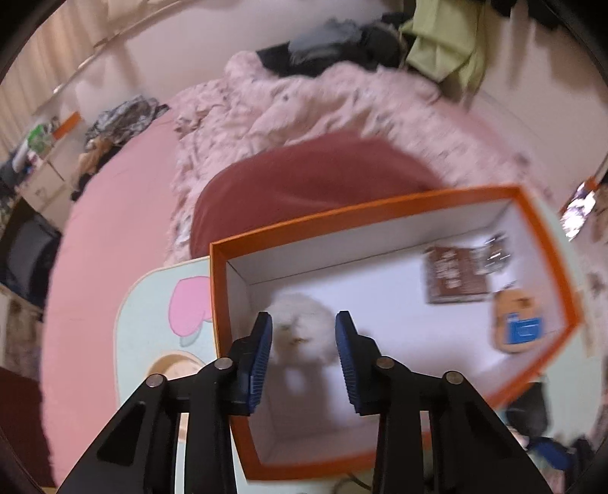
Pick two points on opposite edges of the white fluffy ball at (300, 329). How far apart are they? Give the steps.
Real size ≈ 5.2 cm
Opposite edges: (298, 292), (303, 365)
Size in the image = √((303 - 298)² + (365 - 292)²) = 73 px
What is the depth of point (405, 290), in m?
0.160
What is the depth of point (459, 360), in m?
0.132
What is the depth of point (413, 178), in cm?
21.8
